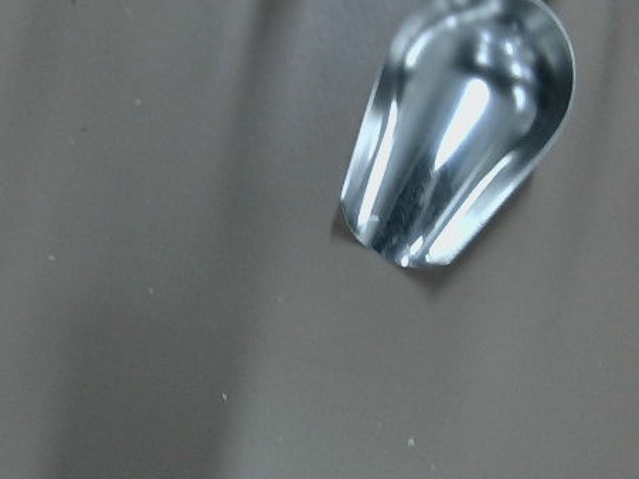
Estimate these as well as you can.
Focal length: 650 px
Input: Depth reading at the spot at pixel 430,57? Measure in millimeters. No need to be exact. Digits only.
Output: 346
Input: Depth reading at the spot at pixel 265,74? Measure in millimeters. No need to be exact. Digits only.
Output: 371
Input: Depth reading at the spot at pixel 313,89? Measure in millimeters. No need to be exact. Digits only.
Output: 371
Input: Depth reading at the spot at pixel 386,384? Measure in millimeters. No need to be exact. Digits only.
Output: 356
